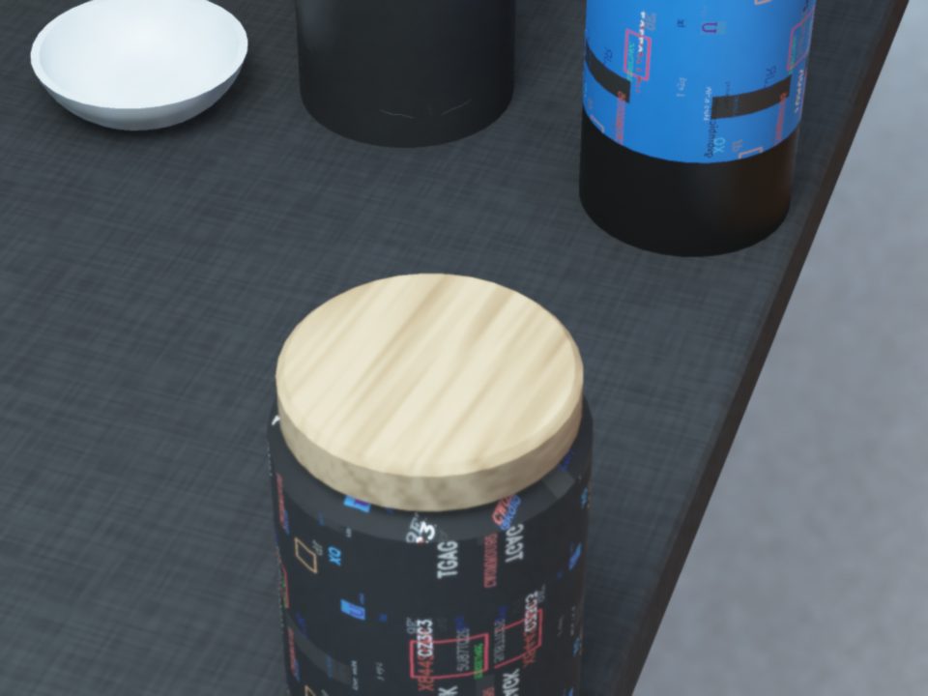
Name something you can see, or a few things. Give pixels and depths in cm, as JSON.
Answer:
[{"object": "bowl", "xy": [139, 60], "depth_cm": 83.2}]

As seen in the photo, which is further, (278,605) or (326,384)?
(278,605)

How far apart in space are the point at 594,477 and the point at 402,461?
0.18 m

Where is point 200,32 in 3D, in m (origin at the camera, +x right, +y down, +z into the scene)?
(-0.101, -0.121, 0.830)

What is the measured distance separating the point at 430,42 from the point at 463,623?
0.30 meters

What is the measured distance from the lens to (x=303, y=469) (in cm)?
51.1

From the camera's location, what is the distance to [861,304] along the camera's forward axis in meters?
1.78

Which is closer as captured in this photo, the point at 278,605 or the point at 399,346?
the point at 399,346

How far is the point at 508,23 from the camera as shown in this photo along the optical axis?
31.16 inches

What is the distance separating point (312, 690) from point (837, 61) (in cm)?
39.6

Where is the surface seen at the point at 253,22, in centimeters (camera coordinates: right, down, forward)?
(-8.4, -13.0, 86.1)

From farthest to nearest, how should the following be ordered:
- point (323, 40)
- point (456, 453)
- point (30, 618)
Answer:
1. point (323, 40)
2. point (30, 618)
3. point (456, 453)

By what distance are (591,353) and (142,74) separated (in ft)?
0.75

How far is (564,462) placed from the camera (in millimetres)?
514

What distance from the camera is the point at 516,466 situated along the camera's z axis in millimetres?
496

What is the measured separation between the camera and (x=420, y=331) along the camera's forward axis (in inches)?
20.69

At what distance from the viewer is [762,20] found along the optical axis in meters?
0.69

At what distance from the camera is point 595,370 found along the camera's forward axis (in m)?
0.70
